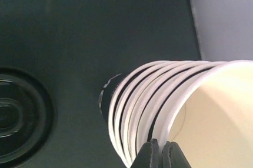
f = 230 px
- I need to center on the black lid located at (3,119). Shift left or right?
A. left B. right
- A
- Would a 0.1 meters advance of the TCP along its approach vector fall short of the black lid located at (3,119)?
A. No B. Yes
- A
